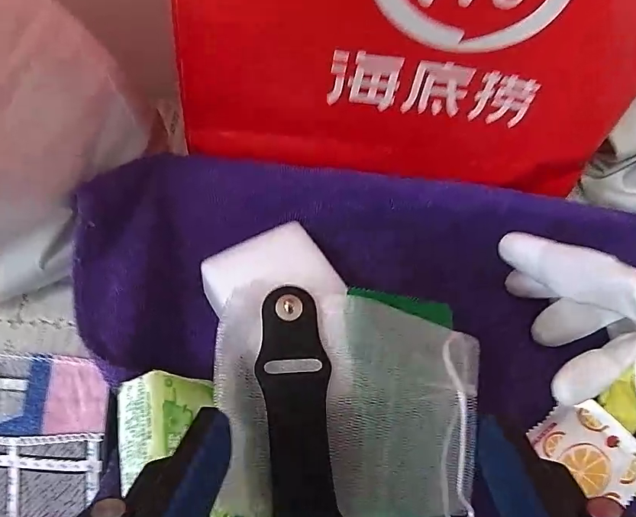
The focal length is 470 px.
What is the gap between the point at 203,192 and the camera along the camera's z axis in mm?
219

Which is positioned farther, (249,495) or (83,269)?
(83,269)

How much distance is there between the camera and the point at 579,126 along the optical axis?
8.26 inches

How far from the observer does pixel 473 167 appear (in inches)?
9.25

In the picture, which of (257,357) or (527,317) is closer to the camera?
(257,357)

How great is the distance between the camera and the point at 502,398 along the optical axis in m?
0.208

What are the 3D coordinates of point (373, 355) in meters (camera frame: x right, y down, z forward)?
(0.021, 0.036, 0.173)

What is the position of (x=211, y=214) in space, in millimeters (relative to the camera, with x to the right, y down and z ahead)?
(-51, -21, 220)

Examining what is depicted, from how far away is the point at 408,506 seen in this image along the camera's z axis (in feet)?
0.526

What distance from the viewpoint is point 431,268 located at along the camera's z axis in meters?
0.242

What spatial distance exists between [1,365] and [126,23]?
0.604 ft

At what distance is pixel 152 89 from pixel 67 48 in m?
0.062

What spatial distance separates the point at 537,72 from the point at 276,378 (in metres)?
0.172

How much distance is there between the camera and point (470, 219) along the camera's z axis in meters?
0.242

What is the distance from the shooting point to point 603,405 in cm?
18.9

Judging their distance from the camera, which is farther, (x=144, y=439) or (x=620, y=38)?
(x=620, y=38)

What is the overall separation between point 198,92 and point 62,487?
0.183 meters

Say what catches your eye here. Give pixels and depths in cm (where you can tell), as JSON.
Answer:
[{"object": "black strap", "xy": [292, 399], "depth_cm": 16.3}, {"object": "purple towel", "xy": [415, 239], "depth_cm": 24.2}, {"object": "white sponge", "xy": [263, 270], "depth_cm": 19.8}, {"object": "mesh bag", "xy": [395, 376]}]
